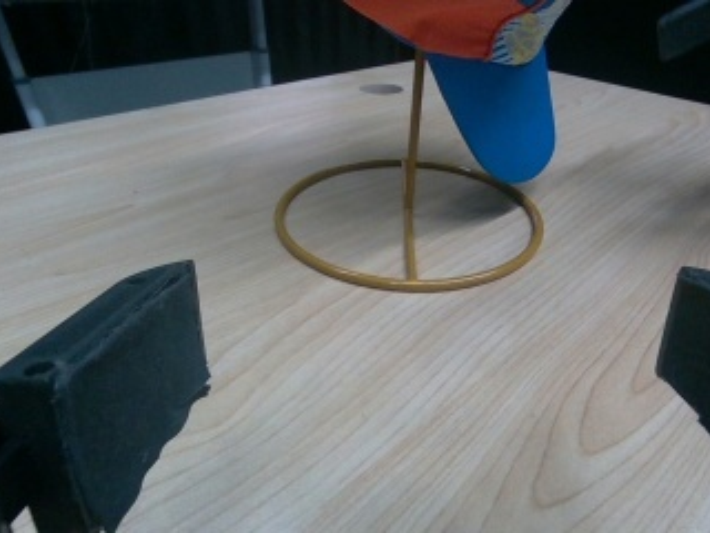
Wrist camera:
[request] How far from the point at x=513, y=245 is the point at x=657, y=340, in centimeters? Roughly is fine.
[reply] 9 cm
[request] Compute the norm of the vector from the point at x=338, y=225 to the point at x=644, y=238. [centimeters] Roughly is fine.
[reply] 18 cm
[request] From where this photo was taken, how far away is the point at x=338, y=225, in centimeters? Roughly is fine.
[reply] 29 cm
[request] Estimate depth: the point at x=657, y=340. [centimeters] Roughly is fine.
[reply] 20 cm
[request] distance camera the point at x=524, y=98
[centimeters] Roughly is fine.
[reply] 25 cm
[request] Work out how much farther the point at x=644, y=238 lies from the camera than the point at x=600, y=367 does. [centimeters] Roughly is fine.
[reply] 8 cm
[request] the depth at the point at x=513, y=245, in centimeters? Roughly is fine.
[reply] 26 cm
